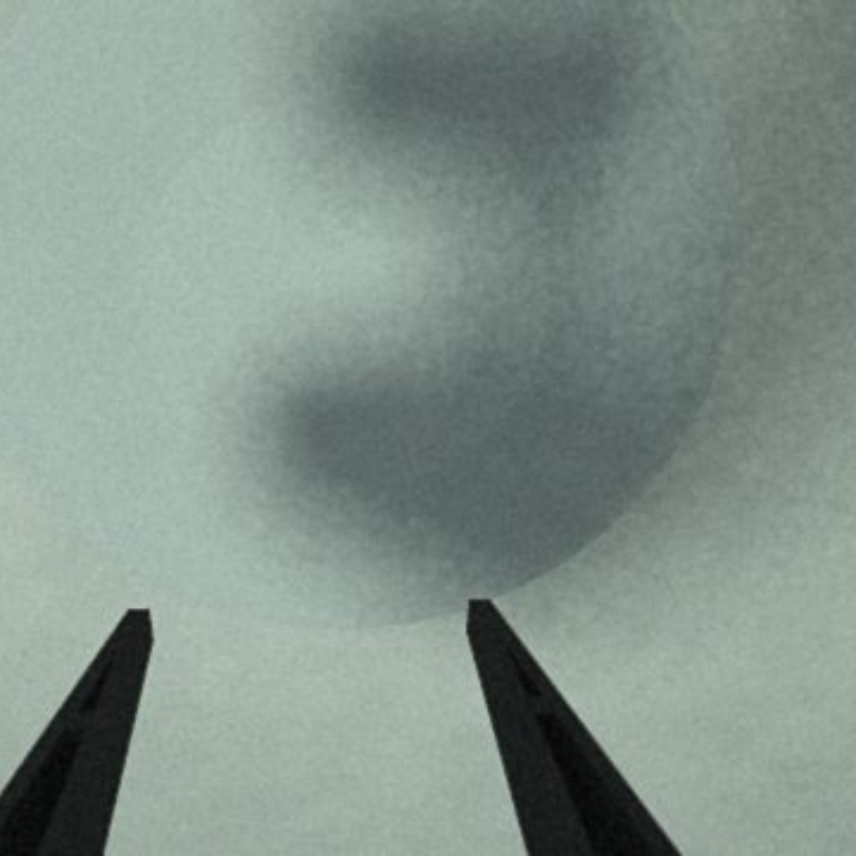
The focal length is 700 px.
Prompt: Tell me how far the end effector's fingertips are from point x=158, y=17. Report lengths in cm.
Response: approx. 15.7 cm

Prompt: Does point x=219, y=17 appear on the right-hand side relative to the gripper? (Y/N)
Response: N

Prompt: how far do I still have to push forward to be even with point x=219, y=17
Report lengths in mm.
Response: approx. 123 mm

